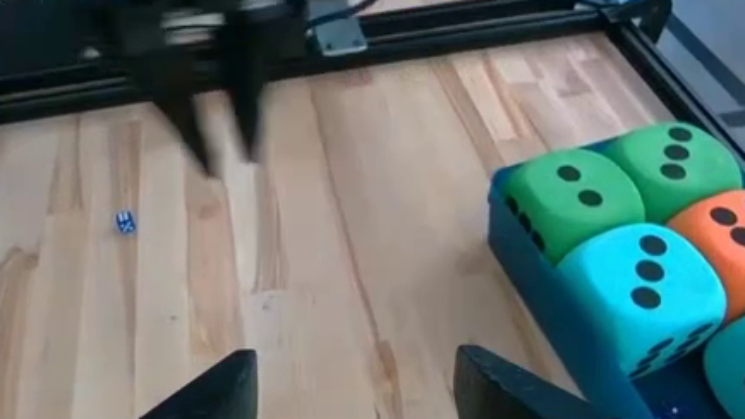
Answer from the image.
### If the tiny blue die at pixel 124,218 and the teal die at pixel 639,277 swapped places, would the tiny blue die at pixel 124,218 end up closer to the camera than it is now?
yes

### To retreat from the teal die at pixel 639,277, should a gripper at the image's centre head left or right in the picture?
left

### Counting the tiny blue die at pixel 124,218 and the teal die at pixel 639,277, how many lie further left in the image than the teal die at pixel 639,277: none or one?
one

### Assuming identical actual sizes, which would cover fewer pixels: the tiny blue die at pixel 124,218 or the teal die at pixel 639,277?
the tiny blue die

